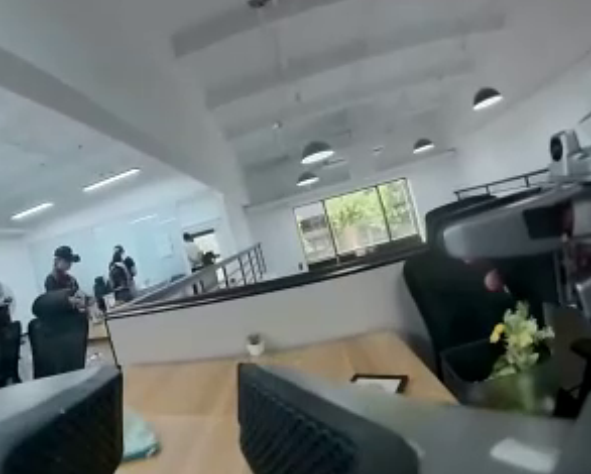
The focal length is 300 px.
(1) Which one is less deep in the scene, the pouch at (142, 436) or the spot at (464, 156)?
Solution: the pouch at (142, 436)
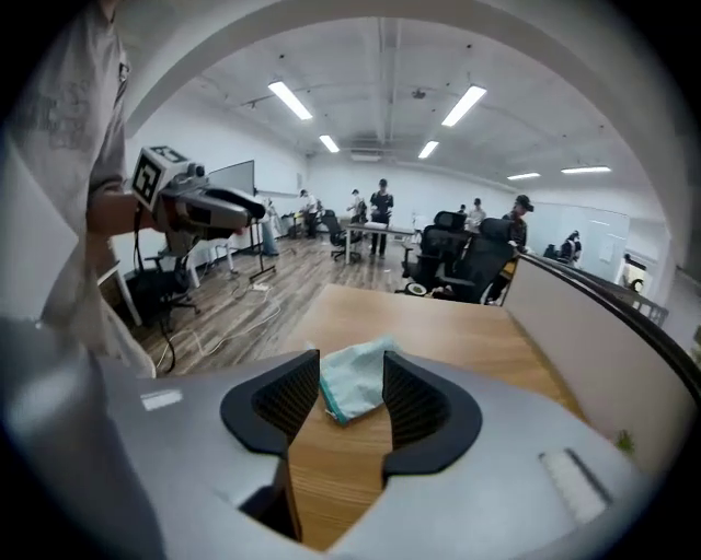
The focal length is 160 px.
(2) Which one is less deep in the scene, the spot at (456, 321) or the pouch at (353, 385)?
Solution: the pouch at (353, 385)
